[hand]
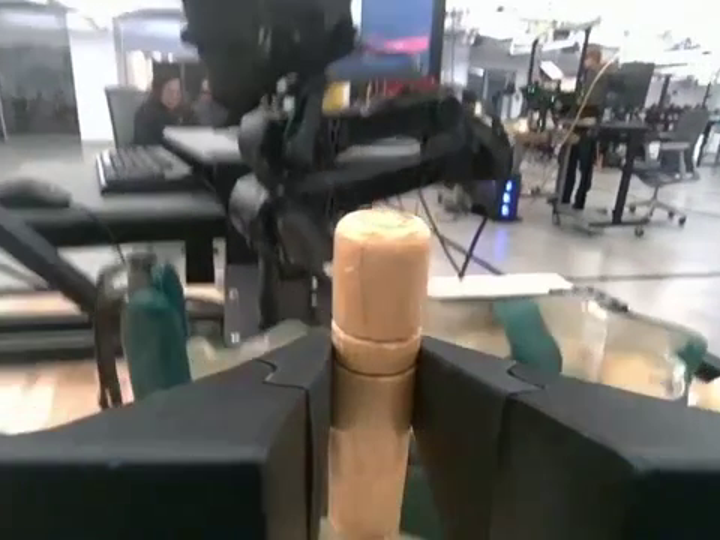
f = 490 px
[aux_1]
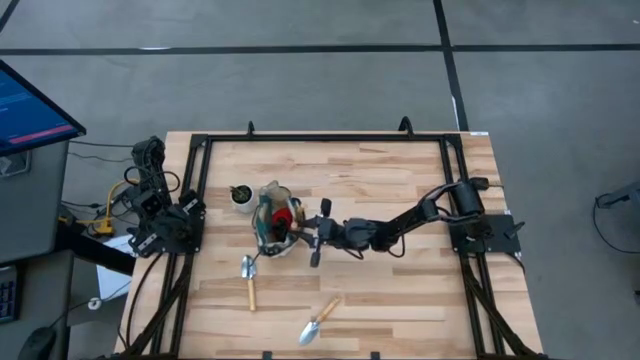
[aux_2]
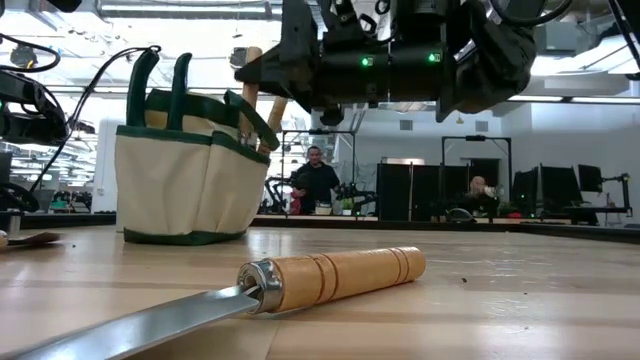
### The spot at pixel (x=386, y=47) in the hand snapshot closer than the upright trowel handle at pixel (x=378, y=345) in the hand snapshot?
no

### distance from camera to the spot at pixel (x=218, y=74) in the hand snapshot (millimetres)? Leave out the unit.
370

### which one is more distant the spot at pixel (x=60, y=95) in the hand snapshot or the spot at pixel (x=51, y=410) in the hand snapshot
spot at pixel (x=60, y=95) in the hand snapshot

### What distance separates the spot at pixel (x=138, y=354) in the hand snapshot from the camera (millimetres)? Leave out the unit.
135

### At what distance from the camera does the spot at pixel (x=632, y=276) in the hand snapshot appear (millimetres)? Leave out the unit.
3699

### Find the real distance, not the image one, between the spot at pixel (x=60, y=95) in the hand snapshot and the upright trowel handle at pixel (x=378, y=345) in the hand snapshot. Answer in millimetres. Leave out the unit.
5319

